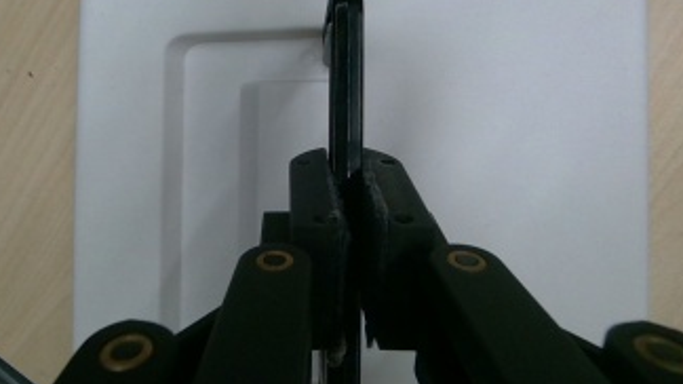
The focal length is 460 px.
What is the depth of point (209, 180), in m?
0.19
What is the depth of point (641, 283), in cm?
16.1
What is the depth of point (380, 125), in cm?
17.8
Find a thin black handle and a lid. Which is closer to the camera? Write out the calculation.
Thin black handle: at (344, 79), depth: about 10.2 cm
Lid: at (506, 93), depth: about 17.1 cm
Compare the depths: 10.2 < 17.1
Closer: thin black handle
